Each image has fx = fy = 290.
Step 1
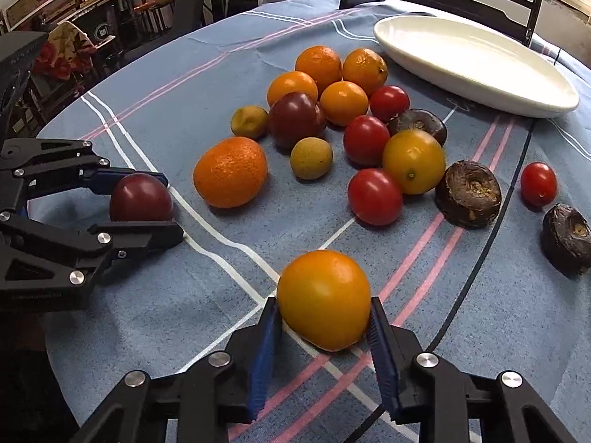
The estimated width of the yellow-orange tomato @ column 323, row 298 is 39 mm.
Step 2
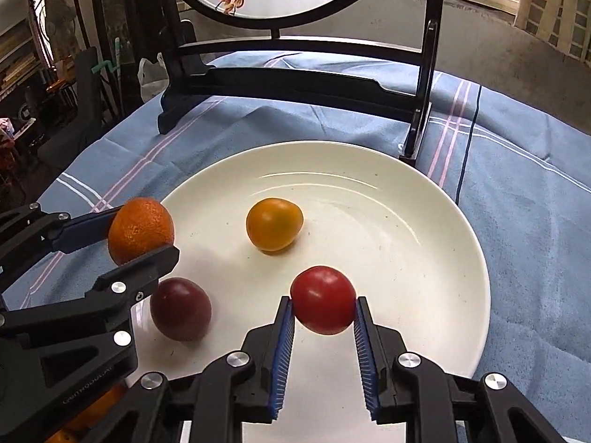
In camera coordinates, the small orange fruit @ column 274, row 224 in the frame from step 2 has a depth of 195 mm.
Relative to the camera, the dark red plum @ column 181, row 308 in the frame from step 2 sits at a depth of 151 mm.
